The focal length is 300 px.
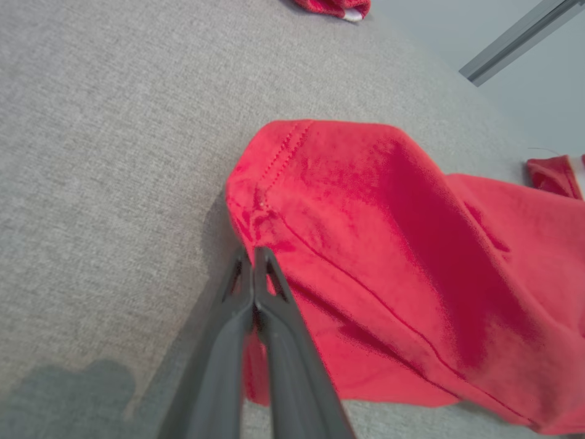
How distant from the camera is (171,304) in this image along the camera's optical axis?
10.6cm

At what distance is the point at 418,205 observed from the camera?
148mm

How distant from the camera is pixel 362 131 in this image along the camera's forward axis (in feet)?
0.47

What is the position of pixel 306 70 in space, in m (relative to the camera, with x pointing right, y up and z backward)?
(0.008, 0.094, -0.196)

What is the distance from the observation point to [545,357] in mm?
145

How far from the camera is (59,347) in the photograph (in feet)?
0.28

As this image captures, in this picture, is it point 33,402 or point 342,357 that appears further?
point 342,357

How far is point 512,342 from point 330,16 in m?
0.25

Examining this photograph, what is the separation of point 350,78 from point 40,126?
0.615 ft

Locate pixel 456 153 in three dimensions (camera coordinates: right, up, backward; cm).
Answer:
(12.8, 5.1, -25.0)

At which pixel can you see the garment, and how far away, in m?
[390,245], 0.150 m

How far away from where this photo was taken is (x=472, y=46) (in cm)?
62.6

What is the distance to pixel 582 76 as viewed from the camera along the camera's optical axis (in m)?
0.64

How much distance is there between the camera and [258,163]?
0.14 m

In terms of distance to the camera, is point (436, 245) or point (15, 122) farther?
point (436, 245)

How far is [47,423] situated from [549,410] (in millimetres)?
217

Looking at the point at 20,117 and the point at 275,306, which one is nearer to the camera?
the point at 275,306

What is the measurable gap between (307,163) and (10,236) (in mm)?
119
